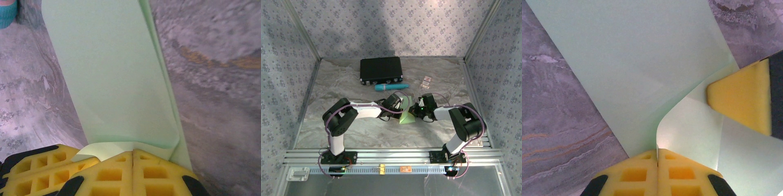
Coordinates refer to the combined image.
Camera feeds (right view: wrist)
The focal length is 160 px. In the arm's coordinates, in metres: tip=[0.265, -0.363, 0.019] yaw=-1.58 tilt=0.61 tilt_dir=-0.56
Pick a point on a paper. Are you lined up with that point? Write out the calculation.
Paper: pixel (636, 70)
Going straight down, the gripper lands at: (655, 157)
Gap right in the picture ≈ -0.012 m
Gap up in the picture ≈ 0.052 m
Picture right, in the arm's axes = (cos(yaw), sin(yaw)) = (cos(-1.58), sin(-1.58)) = (-0.009, -1.000)
Picture up, in the arm's axes = (-sin(yaw), cos(yaw)) = (1.000, -0.009)
Move = gap right · picture right + gap up · picture up = -0.012 · (-0.009, -1.000) + 0.052 · (1.000, -0.009) = (0.052, 0.012) m
Target = tip + move = (0.265, -0.363) + (0.052, 0.012) = (0.317, -0.351) m
Length of the move = √(0.052² + 0.012²) = 0.053 m
Lined up (within 0.02 m)? 0.053 ≥ 0.02, so no
